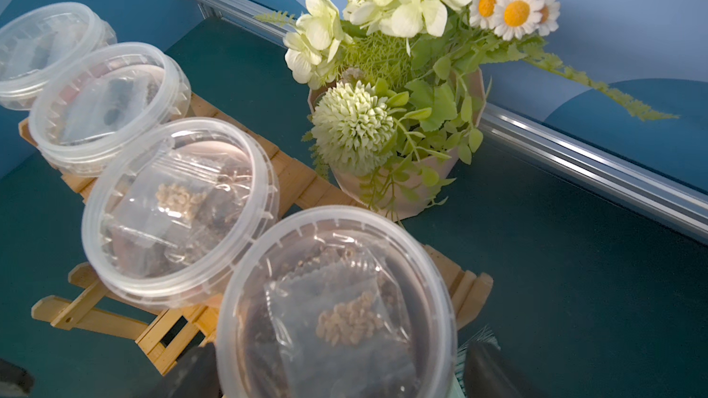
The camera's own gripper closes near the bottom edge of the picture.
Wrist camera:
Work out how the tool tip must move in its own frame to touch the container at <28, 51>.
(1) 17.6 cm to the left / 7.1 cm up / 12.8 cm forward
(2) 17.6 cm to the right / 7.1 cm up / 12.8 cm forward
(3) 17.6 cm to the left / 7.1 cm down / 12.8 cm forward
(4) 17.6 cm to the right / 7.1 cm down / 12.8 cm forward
1
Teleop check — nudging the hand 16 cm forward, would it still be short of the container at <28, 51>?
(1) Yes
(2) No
2
